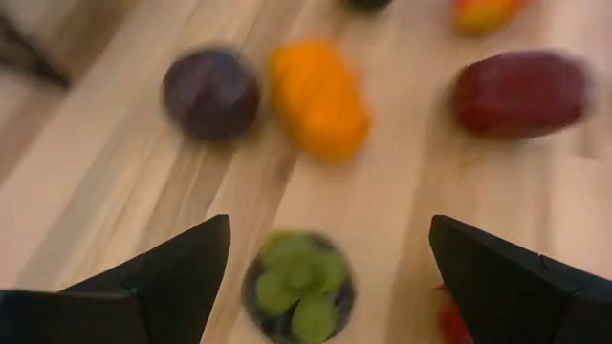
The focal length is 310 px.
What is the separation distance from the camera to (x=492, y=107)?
0.21 m

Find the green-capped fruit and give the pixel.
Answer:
[298, 287]

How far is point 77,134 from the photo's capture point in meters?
0.21

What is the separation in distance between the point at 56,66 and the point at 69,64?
0.053 ft

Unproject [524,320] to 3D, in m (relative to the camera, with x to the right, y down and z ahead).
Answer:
(0.048, 0.032, 0.068)

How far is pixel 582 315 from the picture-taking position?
5.5 cm

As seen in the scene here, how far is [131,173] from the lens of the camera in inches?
8.18

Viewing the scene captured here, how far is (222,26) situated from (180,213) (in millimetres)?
159

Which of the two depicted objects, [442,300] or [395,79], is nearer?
[442,300]

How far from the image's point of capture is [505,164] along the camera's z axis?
235 mm

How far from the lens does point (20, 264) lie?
7.22 inches

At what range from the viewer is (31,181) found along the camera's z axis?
20.0 centimetres

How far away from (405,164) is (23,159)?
0.26m

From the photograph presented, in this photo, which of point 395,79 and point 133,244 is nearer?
point 133,244

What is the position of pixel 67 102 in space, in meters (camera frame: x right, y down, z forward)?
(-0.174, -0.052, 0.221)

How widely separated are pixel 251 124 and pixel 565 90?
205mm

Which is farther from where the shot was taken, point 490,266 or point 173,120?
point 173,120

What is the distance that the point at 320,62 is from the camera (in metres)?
0.19
